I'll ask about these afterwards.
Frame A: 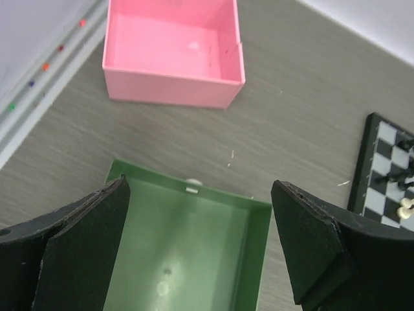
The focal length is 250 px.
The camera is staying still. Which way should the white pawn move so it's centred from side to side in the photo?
left
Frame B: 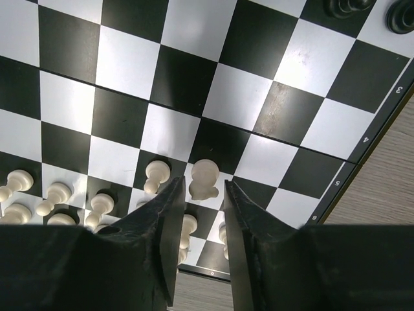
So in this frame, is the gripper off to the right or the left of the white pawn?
right
